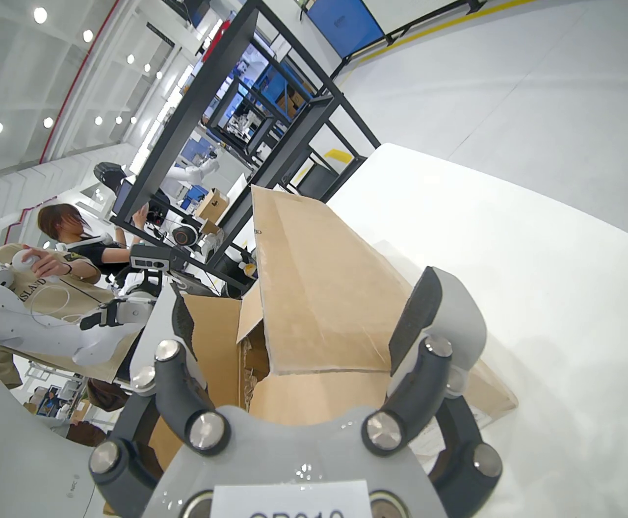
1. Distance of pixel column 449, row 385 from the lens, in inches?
2.9 inches.
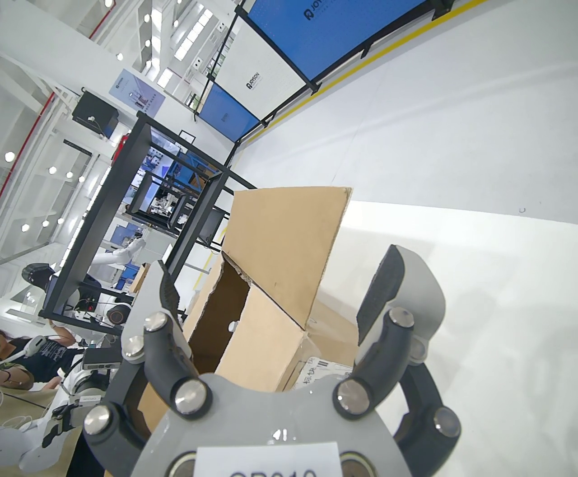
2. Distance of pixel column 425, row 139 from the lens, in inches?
44.0 inches.
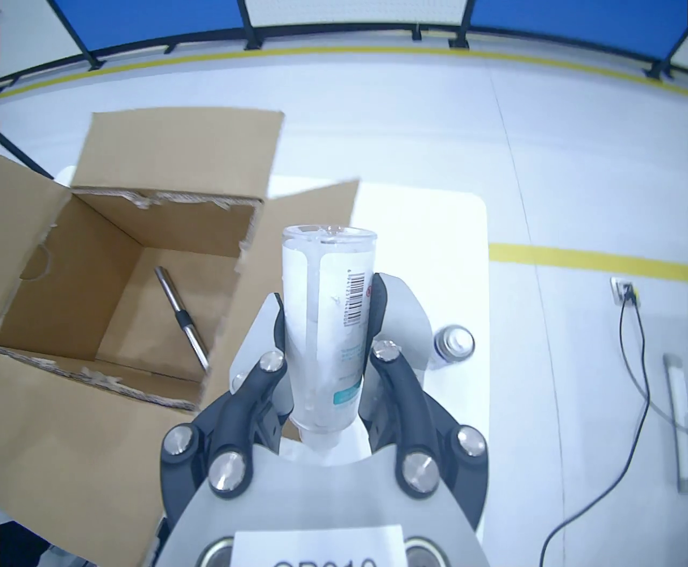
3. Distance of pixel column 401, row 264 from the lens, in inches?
17.1 inches.
